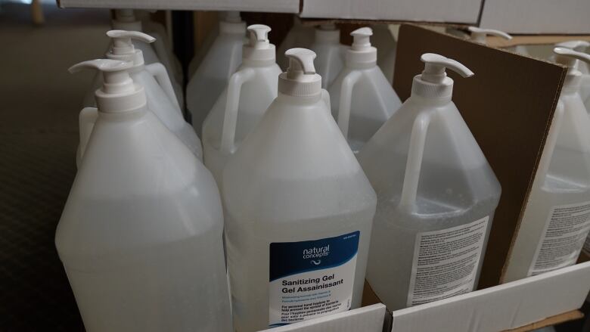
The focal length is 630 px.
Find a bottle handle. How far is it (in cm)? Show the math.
Pixel: (414, 161)
Edges: (405, 209), (423, 113)
Size in pixels = √((423 − 405)² + (209 − 113)²) = 98 px
True size ≈ 10.3 cm
Distance from the camera = focal length × true size / size in pixels = 630 × 10.3 / 98 = 66.2 cm
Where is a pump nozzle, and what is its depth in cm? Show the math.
Pixel: (440, 66)
Edges: (424, 66), (473, 72)
Size in pixels = √((473 − 424)² + (72 − 66)²) = 49 px
True size ≈ 5.1 cm
Distance from the camera = focal length × true size / size in pixels = 630 × 5.1 / 49 = 65.6 cm
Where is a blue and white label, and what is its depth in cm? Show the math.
Pixel: (311, 277)
Edges: (268, 314), (360, 234)
Size in pixels = √((360 − 268)² + (314 − 234)²) = 122 px
True size ≈ 12.6 cm
Distance from the camera = focal length × true size / size in pixels = 630 × 12.6 / 122 = 65.1 cm
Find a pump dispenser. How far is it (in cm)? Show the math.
Pixel: (427, 196)
Edges: (423, 302), (434, 55)
Size in pixels = √((434 − 423)² + (302 − 55)²) = 247 px
True size ≈ 27.4 cm
Distance from the camera = focal length × true size / size in pixels = 630 × 27.4 / 247 = 69.9 cm
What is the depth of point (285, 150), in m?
0.613
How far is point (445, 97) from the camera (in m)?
0.664
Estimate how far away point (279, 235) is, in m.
0.637
